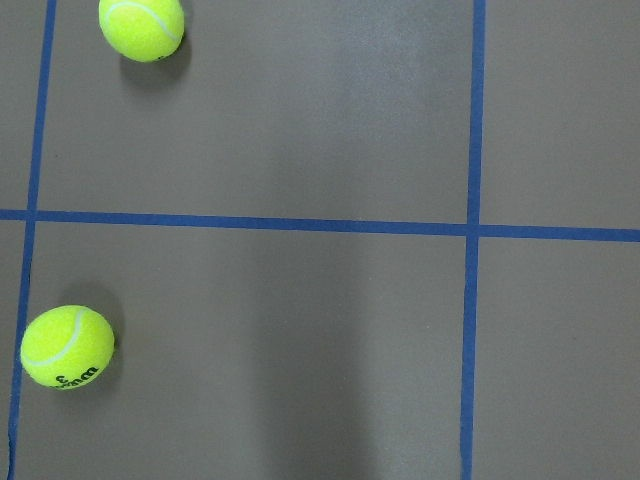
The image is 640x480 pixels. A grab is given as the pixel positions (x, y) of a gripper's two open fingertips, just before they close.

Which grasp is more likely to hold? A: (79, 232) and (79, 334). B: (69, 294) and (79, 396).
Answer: B

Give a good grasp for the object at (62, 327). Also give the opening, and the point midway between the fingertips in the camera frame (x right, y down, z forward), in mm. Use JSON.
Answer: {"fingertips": [[61, 293], [84, 397]], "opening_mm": 89, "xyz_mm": [-207, 89, 385]}

